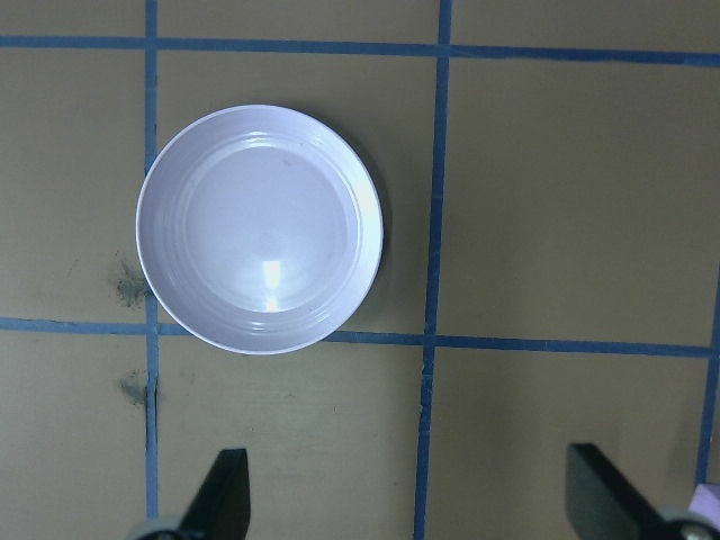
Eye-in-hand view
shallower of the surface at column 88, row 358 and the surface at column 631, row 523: surface at column 631, row 523
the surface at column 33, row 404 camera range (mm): 465
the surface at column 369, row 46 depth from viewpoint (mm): 424
